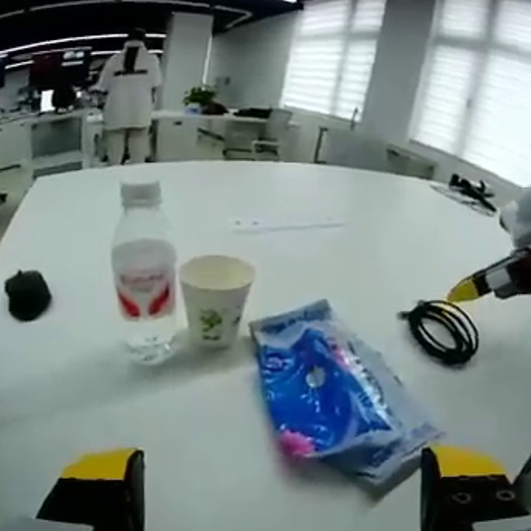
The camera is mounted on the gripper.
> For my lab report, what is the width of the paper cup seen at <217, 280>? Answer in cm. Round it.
About 6 cm, judging by the image.
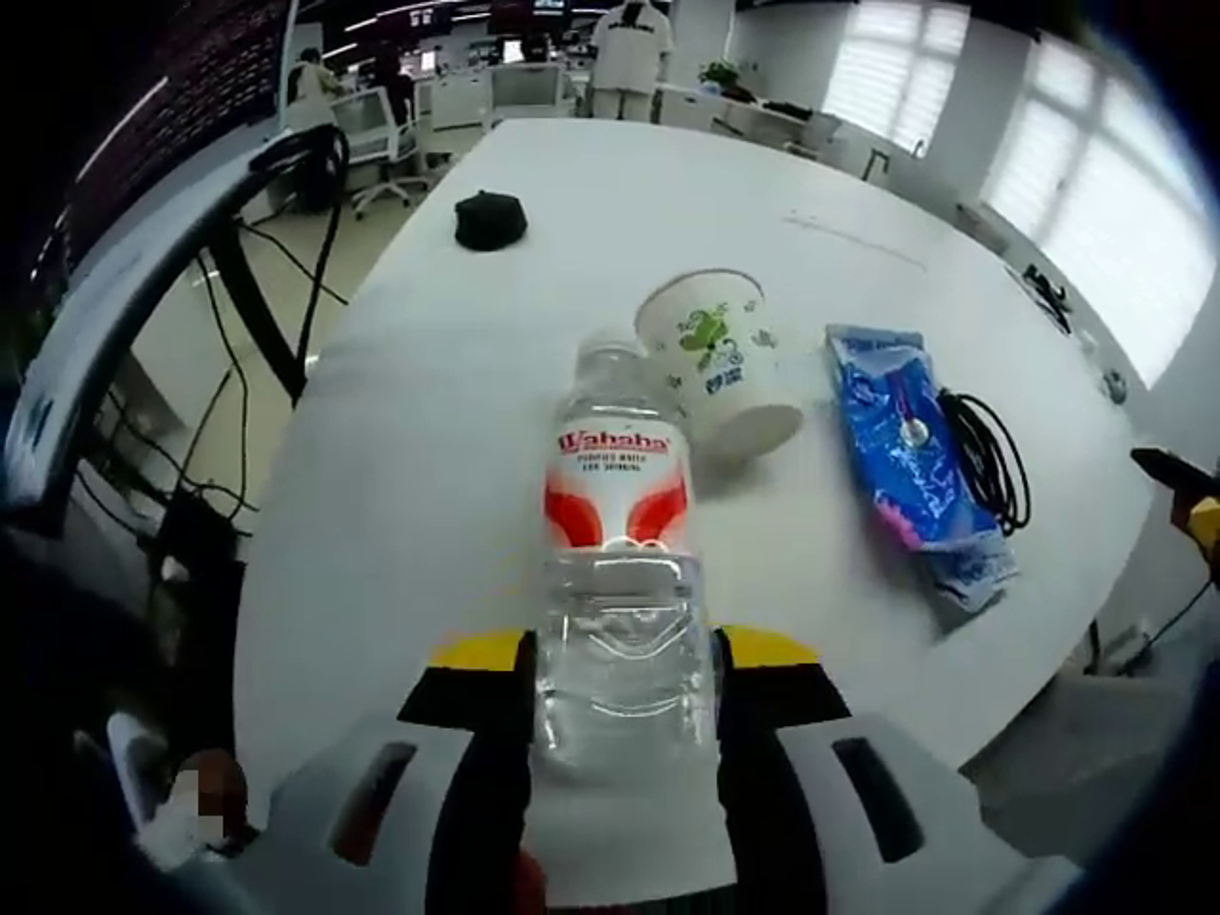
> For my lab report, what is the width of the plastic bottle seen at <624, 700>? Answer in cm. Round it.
About 4 cm, judging by the image.
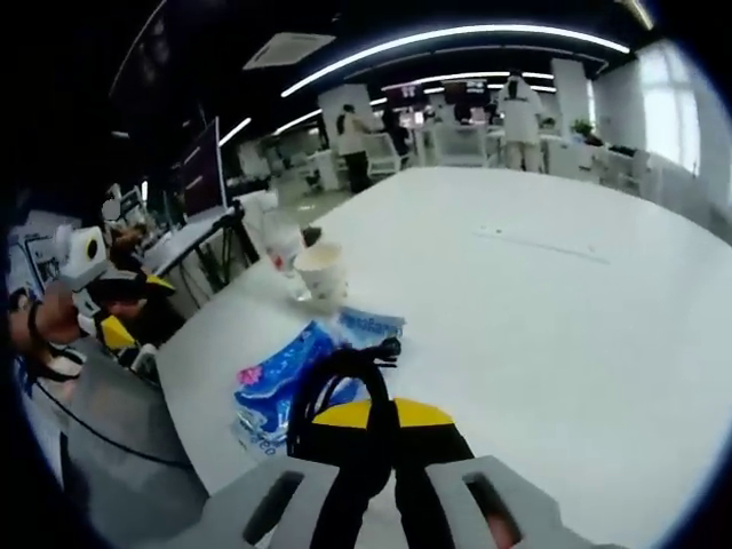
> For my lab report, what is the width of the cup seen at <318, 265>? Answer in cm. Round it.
About 5 cm, judging by the image.
